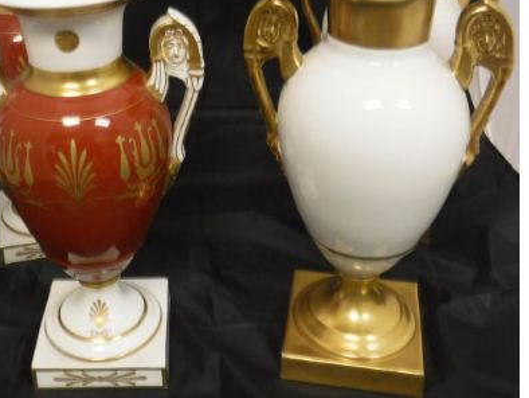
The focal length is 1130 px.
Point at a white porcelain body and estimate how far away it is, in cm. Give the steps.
Position in the image: (369, 149)
Endpoints: (361, 276), (380, 50)
Span in the image = √((380 − 361)² + (276 − 50)²) = 227 px
Actual span ≈ 16.7 cm
Depth = focal length × actual span / span in the image = 1130 × 16.7 / 227 = 83.1 cm
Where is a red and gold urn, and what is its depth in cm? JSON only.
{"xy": [85, 132], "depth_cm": 83.6}
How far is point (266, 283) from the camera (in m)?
1.070
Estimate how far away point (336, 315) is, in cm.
95.6
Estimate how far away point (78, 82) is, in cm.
84.5
